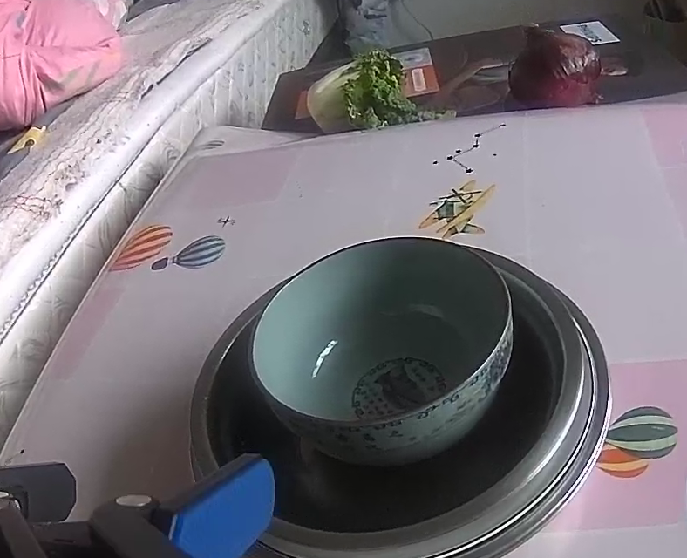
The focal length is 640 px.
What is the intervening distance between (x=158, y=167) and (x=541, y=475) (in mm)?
729

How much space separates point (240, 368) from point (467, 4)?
1.787 m

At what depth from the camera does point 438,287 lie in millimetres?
312

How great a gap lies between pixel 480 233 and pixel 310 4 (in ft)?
4.233

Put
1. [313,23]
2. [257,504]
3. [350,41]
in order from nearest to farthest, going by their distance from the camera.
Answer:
[257,504] < [313,23] < [350,41]

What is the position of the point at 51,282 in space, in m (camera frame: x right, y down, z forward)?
(-0.302, 0.000, 0.625)

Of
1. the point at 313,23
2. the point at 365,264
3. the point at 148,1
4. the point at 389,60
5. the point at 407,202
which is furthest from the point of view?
the point at 313,23

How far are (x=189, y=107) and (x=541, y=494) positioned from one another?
83.6cm

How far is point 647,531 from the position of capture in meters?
0.239

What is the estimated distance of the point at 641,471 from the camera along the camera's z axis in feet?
0.862

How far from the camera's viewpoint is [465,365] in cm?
29.9

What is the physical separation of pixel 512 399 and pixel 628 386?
8.4 centimetres

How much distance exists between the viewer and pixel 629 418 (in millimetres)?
288

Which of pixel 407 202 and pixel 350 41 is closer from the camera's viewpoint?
pixel 407 202

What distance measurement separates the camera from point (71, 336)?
484 mm

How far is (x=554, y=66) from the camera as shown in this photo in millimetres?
625

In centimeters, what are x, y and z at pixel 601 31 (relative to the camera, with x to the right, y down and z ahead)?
(36.1, -36.8, 85.3)

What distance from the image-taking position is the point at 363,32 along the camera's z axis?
5.838ft

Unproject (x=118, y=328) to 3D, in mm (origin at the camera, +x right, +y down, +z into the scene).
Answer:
(-168, 34, 462)

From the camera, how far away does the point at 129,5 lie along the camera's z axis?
1.385 meters

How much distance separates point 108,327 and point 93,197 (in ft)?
0.886

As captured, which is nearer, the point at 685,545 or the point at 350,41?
the point at 685,545

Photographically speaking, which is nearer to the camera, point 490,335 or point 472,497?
point 472,497
